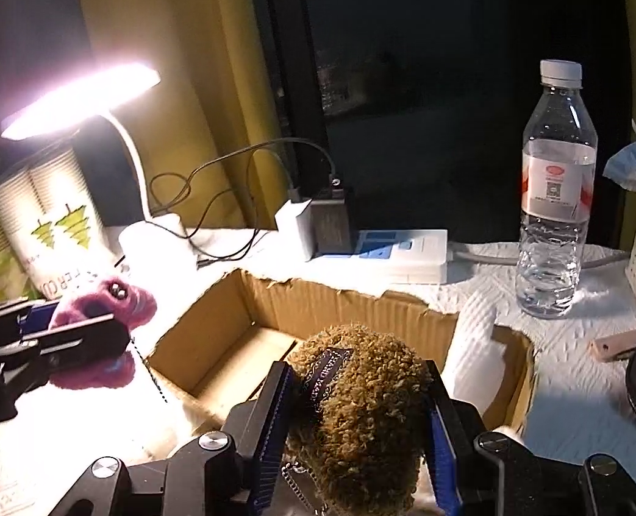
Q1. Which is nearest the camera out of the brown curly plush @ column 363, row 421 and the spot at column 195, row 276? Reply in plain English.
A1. The brown curly plush @ column 363, row 421, I think.

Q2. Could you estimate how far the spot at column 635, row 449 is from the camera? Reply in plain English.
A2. The depth is 16.5 cm.

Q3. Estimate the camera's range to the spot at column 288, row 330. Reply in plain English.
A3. I'd say 34.3 cm.

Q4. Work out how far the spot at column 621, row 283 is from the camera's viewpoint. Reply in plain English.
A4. Approximately 30.4 cm.

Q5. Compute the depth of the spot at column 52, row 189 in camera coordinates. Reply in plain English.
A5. I'd say 39.9 cm.

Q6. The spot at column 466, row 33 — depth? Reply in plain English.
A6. It's roughly 61.2 cm from the lens.

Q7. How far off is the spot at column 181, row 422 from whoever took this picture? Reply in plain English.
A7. Looks like 28.4 cm.

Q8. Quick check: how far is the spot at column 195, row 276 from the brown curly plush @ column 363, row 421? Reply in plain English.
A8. That's roughly 42.1 cm.

